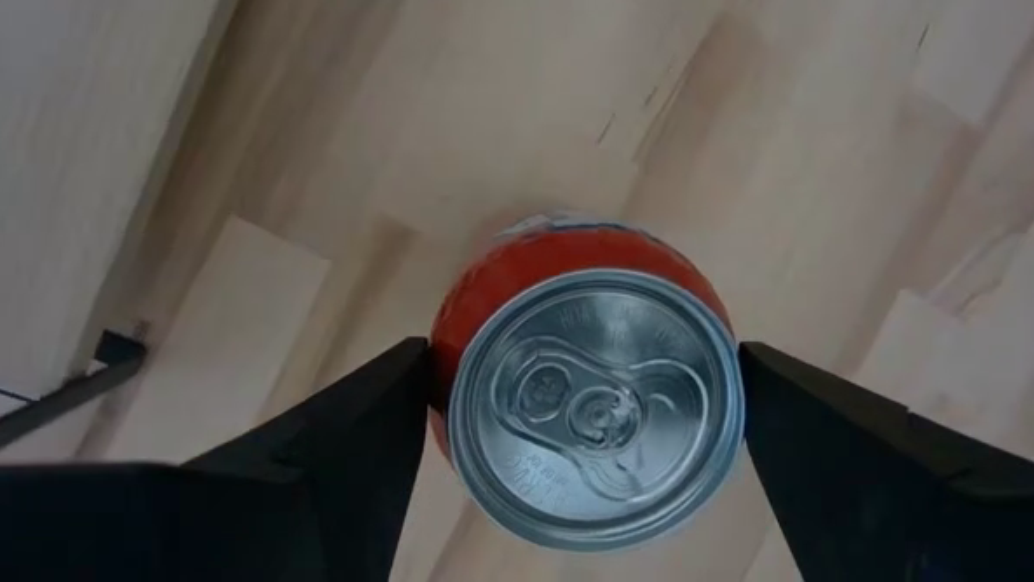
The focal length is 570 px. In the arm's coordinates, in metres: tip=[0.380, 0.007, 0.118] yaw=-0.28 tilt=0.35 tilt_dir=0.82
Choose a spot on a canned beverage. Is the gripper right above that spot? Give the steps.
Canned beverage: pixel (583, 340)
Spot straight below the gripper: (598, 372)
Error right in the image ≈ -0.005 m
Error up in the image ≈ 0.008 m
Image right, in the arm's axes = (cos(yaw), sin(yaw)) = (cos(-0.28), sin(-0.28)) = (0.961, -0.276)
Image up, in the arm's axes = (-sin(yaw), cos(yaw)) = (0.276, 0.961)
Move = error right * image right + error up * image up = -0.005 * (0.961, -0.276) + 0.008 * (0.276, 0.961) = (-0.003, 0.009) m
Goal = tip + move = (0.380, 0.007) + (-0.003, 0.009) = (0.377, 0.016) m
Distance to move = sqrt((-0.003)^2 + 0.009^2) = 0.009 m
Lined up (within 0.02 m)? 0.009 < 0.02, so yes
